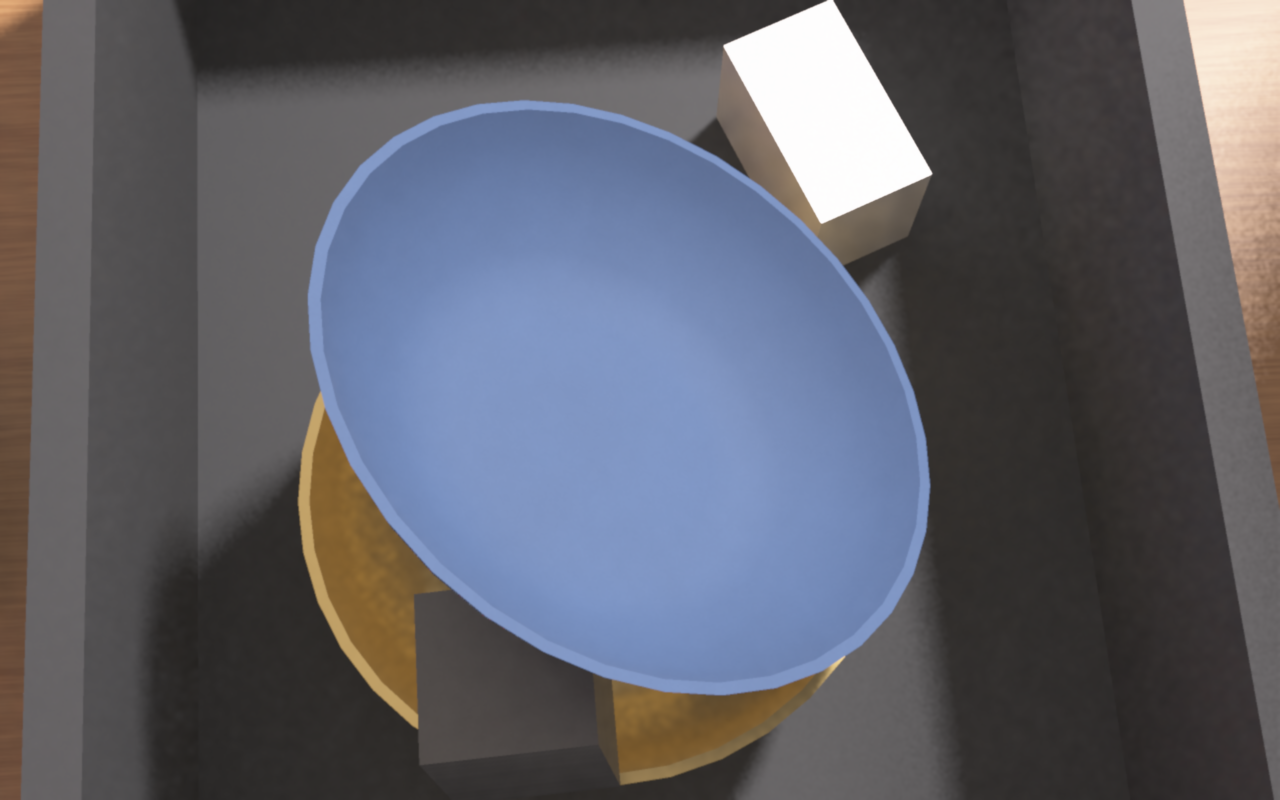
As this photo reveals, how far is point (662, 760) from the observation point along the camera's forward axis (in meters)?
0.484

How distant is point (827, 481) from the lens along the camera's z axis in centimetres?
47.4

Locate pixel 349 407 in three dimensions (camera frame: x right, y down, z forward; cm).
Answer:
(-6.6, 0.2, 40.7)

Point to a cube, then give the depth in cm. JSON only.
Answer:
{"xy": [505, 710], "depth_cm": 42.9}

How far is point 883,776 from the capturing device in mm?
526

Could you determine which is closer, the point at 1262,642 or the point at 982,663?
the point at 1262,642

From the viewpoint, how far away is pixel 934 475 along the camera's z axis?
1.817ft

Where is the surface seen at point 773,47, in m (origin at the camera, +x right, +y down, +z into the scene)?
(0.041, -0.107, 0.544)

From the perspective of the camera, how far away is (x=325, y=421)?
501 millimetres

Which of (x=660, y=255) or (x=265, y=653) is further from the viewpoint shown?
(x=265, y=653)

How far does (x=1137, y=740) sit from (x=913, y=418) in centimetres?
12.3

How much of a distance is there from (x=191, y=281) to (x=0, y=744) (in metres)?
0.151

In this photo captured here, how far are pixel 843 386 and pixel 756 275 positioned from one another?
0.130 ft

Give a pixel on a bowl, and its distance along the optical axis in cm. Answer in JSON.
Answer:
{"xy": [618, 397], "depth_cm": 47.2}

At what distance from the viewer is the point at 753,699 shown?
500mm

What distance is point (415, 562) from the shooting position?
0.530 metres

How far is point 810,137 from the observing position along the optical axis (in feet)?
1.757

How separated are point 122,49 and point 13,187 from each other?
0.112m
